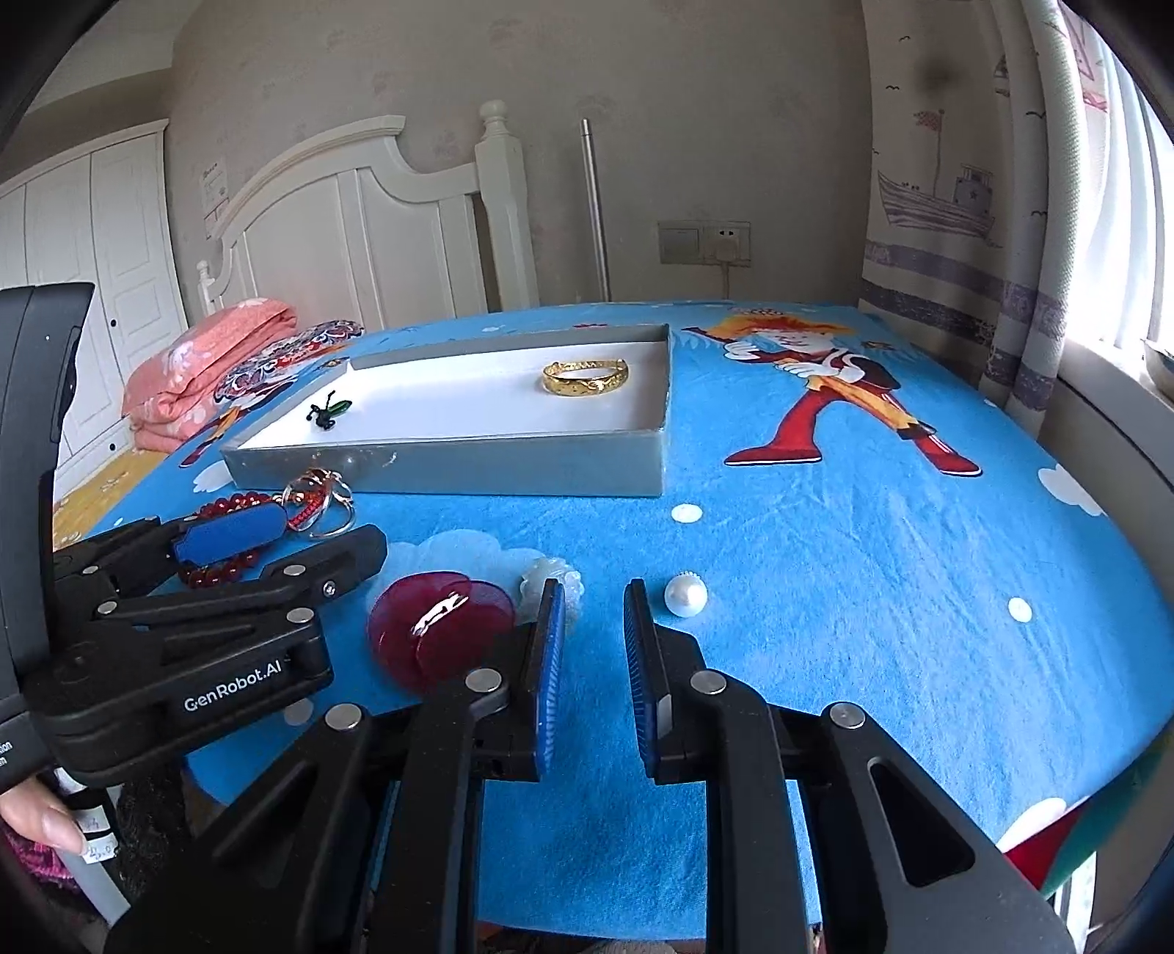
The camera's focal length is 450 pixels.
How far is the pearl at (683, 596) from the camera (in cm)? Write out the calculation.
Physical span ≈ 1.4 cm
Edges: (670, 611), (701, 579)
Span in pixels = sqrt((701 - 670)^2 + (611 - 579)^2) = 45 px
Depth = focal length * physical span / span in pixels = 450 * 1.4 / 45 = 14.0 cm
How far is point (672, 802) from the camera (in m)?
0.090
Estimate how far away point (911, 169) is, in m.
0.347
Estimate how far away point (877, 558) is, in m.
0.148
